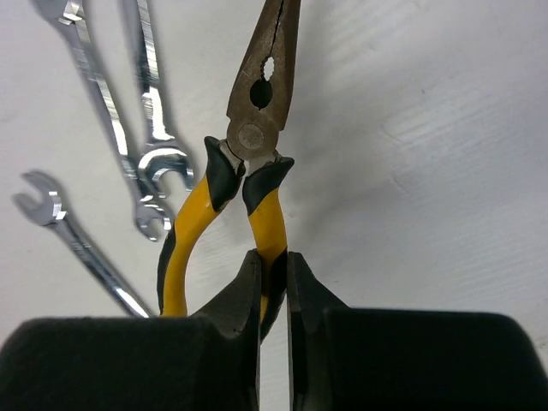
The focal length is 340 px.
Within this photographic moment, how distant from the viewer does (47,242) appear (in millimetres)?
227

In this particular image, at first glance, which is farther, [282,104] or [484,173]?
[484,173]

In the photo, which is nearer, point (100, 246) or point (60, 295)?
point (100, 246)

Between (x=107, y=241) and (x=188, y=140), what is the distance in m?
0.093

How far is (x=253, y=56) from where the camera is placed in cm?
10.8

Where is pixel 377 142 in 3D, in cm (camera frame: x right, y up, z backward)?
(4.6, 3.0, -15.5)

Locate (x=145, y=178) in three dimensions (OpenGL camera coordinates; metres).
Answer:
(-0.074, 0.016, -0.188)

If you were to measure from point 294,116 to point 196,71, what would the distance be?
52 mm

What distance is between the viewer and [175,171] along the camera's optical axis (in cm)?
18.3

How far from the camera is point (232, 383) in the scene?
0.176 ft

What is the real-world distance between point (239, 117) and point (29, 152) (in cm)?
16.2

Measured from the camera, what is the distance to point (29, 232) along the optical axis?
0.227 m

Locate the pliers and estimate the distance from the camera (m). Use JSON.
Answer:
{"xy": [257, 128], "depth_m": 0.116}

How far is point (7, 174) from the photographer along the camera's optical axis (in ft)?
0.696

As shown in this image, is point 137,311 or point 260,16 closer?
point 260,16

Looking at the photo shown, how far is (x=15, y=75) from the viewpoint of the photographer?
0.184 meters

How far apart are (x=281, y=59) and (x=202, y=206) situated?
0.060 meters

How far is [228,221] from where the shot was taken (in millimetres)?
188
